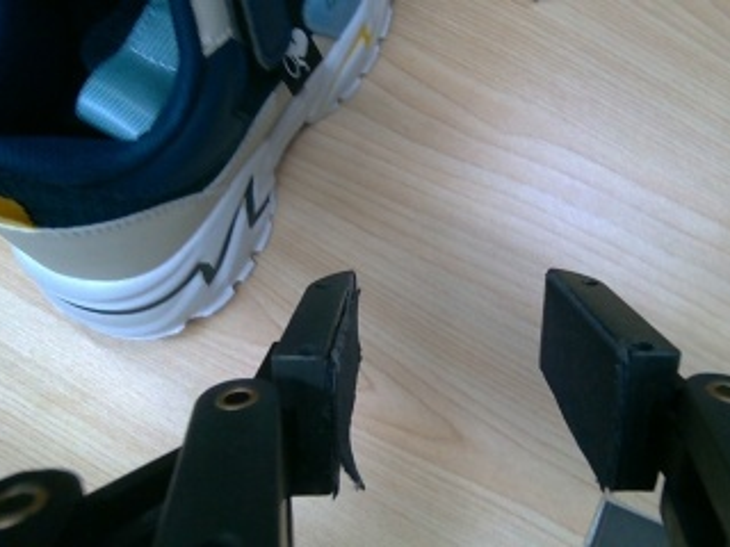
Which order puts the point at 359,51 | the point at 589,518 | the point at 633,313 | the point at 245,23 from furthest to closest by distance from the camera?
the point at 359,51, the point at 589,518, the point at 245,23, the point at 633,313

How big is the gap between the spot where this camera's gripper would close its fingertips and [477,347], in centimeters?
9.4

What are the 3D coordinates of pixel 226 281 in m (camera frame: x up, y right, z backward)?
(-0.003, -0.053, -0.198)

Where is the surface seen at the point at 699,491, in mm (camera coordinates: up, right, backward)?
(-29, 44, -62)

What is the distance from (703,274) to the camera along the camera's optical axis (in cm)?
19.6

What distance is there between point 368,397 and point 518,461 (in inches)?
2.53

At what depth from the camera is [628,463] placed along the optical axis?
0.239 feet

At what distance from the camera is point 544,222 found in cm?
20.5

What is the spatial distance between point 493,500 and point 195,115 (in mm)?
170

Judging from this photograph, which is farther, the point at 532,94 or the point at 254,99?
the point at 532,94

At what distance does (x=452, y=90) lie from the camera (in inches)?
8.54

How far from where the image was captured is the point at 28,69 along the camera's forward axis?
5.92 inches

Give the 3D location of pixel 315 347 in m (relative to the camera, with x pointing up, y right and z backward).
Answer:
(-0.011, -0.007, -0.077)

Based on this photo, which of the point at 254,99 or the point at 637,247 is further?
the point at 637,247

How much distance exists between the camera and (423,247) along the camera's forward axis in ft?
0.676

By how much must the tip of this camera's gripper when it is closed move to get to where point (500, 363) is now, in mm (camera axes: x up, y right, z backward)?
(-30, 36, -85)

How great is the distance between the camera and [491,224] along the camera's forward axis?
206mm

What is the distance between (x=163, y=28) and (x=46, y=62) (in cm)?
3.5

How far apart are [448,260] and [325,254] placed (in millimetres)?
51

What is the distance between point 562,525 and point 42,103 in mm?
228

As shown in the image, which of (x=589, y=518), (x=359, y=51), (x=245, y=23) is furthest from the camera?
(x=359, y=51)

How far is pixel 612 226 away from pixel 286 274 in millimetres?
139

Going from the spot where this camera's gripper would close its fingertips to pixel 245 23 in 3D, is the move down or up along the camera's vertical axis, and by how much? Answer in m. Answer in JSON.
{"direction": "up", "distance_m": 0.076}

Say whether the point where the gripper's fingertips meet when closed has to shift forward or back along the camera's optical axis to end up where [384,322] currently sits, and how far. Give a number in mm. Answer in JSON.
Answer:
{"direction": "forward", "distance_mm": 91}

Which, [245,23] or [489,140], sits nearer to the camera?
[245,23]

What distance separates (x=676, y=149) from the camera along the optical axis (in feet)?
0.675

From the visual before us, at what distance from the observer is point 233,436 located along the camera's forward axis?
0.063 m
